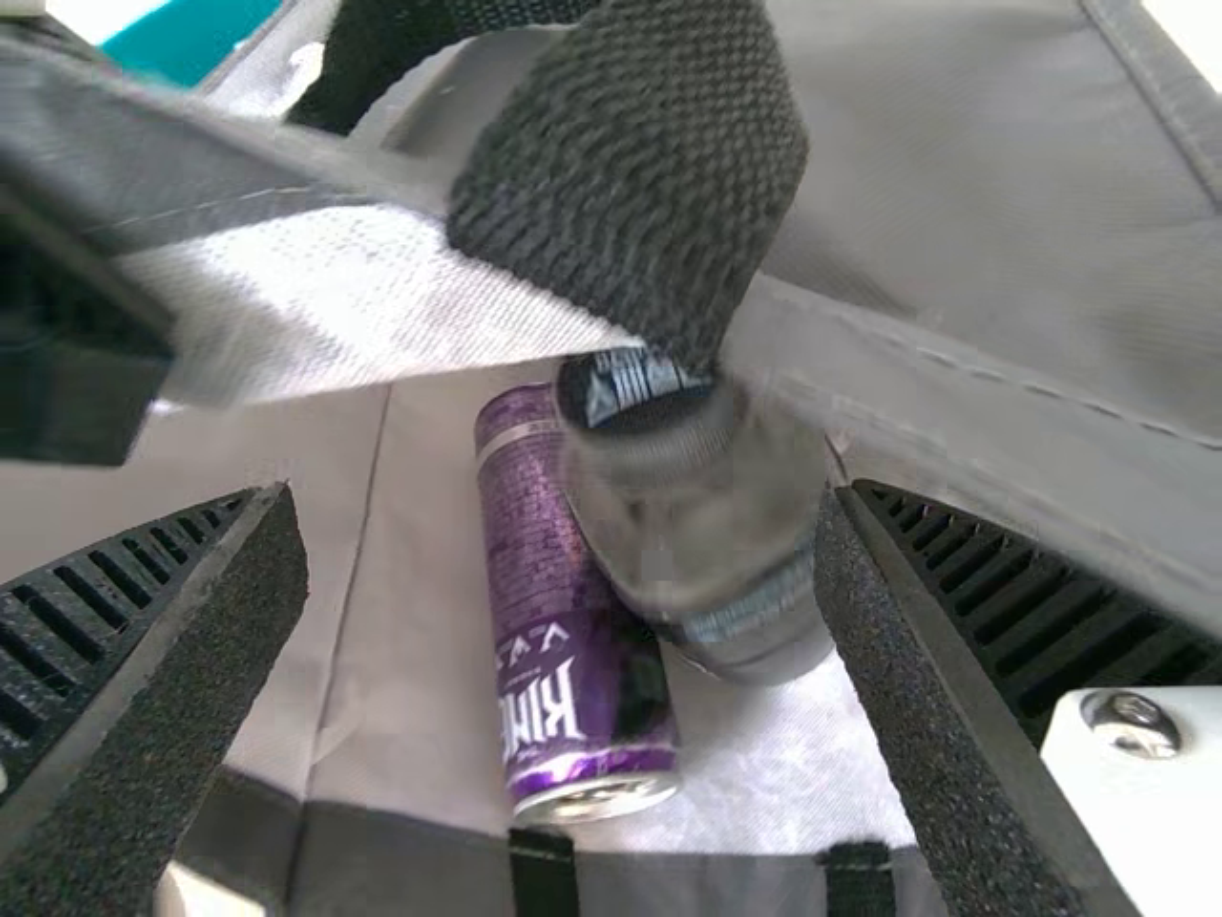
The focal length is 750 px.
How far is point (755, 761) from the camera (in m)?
0.270
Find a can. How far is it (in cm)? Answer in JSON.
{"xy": [587, 721], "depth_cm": 22.6}
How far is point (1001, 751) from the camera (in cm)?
6.4
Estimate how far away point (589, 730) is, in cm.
22.5
